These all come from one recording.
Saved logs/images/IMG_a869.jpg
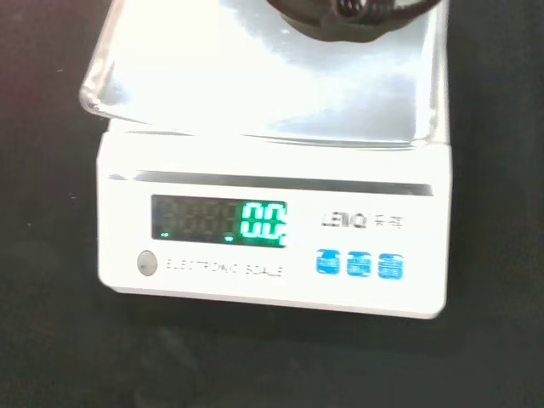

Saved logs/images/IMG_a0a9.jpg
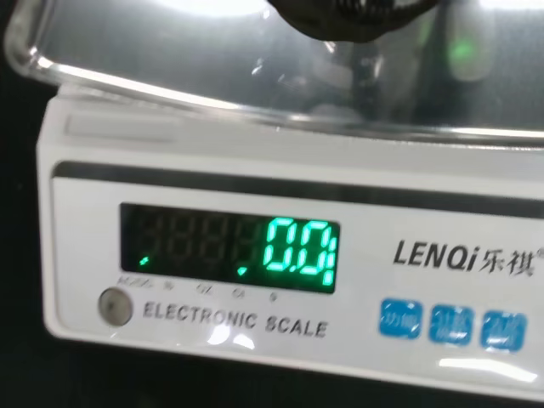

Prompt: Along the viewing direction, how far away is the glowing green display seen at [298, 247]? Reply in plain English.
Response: Approximately 17.4 centimetres.

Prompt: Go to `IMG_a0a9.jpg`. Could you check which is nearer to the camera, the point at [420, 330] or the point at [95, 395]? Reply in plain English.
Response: That's the point at [420, 330].

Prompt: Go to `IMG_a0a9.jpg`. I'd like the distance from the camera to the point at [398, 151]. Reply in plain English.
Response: Somewhere near 16.3 centimetres.

